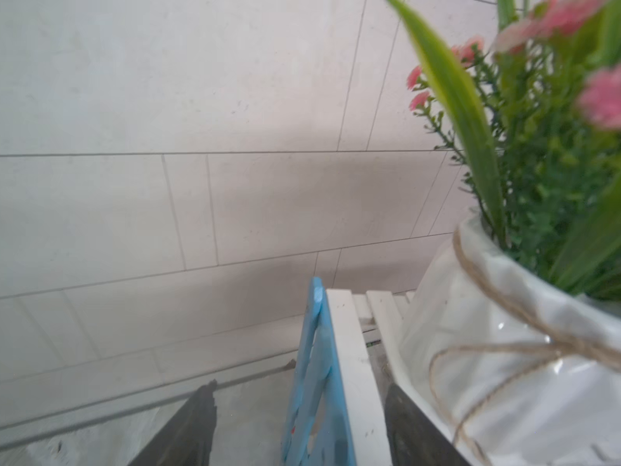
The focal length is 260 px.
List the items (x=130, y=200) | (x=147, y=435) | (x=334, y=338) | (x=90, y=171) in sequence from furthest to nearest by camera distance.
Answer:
(x=147, y=435), (x=130, y=200), (x=90, y=171), (x=334, y=338)

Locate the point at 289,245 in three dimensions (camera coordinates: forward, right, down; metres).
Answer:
(0.333, -0.028, 0.016)

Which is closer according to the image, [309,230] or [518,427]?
[518,427]

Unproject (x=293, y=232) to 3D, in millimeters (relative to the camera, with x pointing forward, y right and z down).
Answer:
(324, -22, 0)

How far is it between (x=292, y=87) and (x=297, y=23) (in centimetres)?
4.2

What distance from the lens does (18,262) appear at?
23.5 cm

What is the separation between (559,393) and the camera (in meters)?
0.099

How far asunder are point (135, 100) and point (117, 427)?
1.223 feet

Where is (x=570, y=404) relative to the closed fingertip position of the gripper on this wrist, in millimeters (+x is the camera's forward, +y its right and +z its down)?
(6, 101, 7)

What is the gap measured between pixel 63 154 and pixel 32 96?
0.040 metres

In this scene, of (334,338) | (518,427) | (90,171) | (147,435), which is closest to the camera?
(518,427)

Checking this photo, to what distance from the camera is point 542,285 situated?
3.76 inches

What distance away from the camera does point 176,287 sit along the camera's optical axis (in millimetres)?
307

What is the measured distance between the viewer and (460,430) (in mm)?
123

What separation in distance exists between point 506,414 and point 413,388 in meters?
0.040

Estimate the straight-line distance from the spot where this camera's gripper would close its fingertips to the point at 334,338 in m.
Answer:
0.062

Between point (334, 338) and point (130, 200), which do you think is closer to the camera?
point (334, 338)

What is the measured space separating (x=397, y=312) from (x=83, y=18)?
278 millimetres

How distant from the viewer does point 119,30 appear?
0.181m

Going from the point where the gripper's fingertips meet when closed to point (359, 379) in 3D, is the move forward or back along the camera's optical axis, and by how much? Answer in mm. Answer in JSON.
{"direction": "forward", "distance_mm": 42}

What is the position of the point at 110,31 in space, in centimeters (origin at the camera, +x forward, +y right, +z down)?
(17.9, -13.8, -13.1)

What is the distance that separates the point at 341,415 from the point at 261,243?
21.9 cm

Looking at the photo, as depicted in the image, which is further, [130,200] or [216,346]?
[216,346]

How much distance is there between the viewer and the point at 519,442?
0.371 feet

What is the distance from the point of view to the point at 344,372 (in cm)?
13.8

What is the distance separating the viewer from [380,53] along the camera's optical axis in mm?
245

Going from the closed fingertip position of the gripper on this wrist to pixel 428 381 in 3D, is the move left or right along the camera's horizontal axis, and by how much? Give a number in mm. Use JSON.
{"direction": "right", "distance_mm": 63}
